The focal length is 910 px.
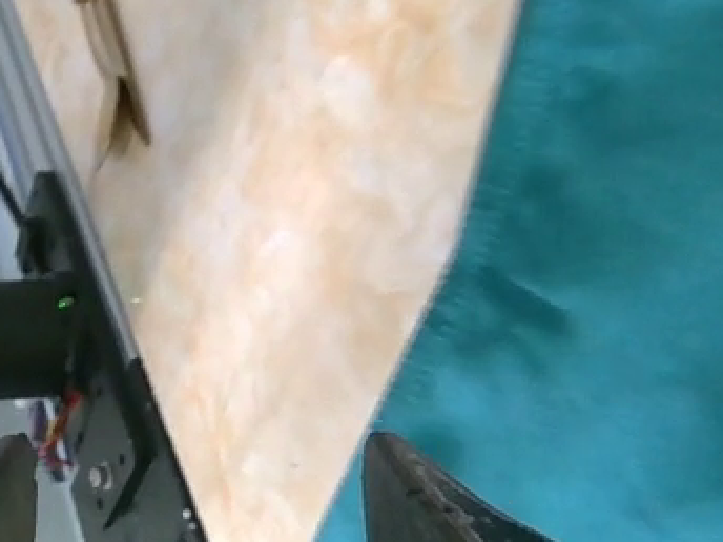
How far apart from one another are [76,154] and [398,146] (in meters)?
0.272

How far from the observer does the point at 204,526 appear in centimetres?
36.3

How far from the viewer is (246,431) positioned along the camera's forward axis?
1.095ft

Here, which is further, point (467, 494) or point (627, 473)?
point (627, 473)

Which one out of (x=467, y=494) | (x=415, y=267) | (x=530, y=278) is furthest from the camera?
(x=415, y=267)

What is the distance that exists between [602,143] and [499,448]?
75 millimetres

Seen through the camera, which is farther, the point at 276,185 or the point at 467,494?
the point at 276,185

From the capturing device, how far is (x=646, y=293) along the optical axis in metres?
0.196

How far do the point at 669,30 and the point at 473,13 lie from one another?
0.191 ft

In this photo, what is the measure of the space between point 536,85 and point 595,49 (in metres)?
0.016

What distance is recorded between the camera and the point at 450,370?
231 mm

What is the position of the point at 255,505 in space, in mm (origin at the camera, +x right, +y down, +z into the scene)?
(-40, 87, 331)

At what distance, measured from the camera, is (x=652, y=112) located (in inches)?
7.68

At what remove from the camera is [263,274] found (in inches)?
12.71

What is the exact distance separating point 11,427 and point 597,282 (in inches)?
19.10

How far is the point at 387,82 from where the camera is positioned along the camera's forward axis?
265 mm

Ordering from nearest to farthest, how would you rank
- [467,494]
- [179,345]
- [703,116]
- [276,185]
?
[467,494], [703,116], [276,185], [179,345]

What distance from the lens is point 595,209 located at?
0.205 metres

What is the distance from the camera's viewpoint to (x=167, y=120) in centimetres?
38.5

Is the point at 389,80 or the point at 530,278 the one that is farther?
the point at 389,80

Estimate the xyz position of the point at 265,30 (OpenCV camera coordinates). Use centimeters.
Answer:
(-3.4, -8.3, 31.8)

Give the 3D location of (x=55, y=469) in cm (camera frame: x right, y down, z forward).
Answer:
(-17.4, 11.3, 49.4)

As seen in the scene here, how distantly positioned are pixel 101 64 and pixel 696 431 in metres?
0.341
